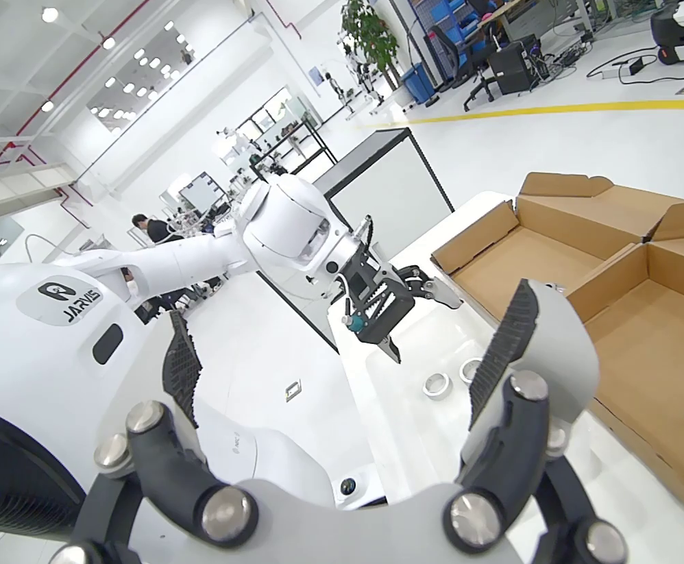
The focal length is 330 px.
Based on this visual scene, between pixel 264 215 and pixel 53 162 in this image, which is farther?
pixel 53 162

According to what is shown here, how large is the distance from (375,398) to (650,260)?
1.637 feet

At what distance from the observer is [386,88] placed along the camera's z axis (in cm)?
522.7

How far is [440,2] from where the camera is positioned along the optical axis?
147.00 inches

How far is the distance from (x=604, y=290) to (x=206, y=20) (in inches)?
270.92

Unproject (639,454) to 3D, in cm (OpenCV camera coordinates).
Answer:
(31.9, 18.6, 31.8)

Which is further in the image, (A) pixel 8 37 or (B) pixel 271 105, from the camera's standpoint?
(B) pixel 271 105

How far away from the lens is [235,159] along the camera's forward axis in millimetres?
5770

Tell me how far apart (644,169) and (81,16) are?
622.0 cm

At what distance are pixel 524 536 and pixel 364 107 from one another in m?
6.061

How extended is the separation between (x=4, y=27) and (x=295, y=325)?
4.604m

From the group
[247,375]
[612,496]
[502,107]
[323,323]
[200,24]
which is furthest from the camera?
[200,24]

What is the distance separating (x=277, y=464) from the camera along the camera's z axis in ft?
1.620

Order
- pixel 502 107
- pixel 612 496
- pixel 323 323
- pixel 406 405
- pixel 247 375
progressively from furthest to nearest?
pixel 502 107 > pixel 247 375 > pixel 323 323 > pixel 406 405 > pixel 612 496

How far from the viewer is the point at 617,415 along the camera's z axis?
359mm

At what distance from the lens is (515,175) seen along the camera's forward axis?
230.9 centimetres

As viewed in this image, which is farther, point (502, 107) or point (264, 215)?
point (502, 107)

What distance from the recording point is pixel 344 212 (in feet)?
3.698

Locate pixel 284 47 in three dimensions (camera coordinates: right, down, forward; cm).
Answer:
(-96.6, -375.6, 535.7)

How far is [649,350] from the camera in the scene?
0.387 m

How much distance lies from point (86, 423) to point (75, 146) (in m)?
7.226

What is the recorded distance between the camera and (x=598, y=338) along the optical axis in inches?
17.35

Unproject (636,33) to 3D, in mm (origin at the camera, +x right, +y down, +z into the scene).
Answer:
(2564, -2183, 2607)
